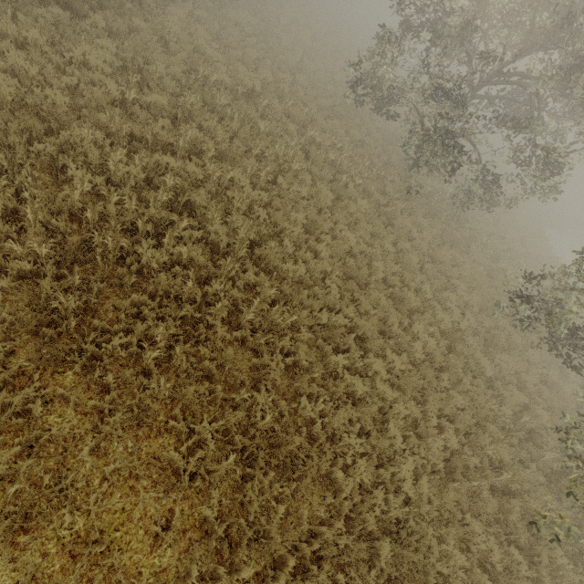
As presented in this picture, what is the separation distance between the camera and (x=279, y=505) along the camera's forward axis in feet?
15.2

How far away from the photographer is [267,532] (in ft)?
14.4

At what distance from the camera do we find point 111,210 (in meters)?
5.43

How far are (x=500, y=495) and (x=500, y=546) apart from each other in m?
1.21

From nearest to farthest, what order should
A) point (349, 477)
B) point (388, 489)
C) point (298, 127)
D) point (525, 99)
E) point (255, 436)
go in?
1. point (255, 436)
2. point (349, 477)
3. point (388, 489)
4. point (298, 127)
5. point (525, 99)

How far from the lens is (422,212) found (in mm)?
14406

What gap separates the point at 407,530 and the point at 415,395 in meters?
2.93

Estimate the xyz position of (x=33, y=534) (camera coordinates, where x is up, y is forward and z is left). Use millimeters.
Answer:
(-2826, 3406, 3018)

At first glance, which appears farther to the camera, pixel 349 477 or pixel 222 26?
pixel 222 26

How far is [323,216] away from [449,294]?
5438 millimetres

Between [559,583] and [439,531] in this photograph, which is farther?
[559,583]

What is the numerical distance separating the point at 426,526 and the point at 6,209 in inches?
372

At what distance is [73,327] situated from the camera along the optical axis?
4516mm

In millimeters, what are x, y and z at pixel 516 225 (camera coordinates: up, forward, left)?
(5310, 23438, -18054)

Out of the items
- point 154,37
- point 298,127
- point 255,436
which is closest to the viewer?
point 255,436

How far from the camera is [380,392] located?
6.75m

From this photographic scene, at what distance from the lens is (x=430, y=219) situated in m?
14.8

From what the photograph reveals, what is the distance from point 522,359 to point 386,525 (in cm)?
951

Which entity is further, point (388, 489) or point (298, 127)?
point (298, 127)

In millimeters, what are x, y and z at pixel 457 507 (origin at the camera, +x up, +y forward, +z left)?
(-4677, 6328, -3589)

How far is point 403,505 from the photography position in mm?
5781

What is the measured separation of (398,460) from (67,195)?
27.5ft

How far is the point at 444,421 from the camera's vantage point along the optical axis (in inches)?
296
